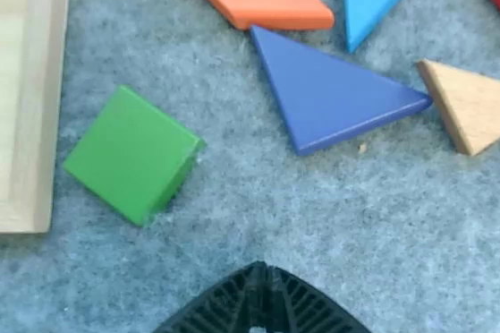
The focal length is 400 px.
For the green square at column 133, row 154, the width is 36 mm.
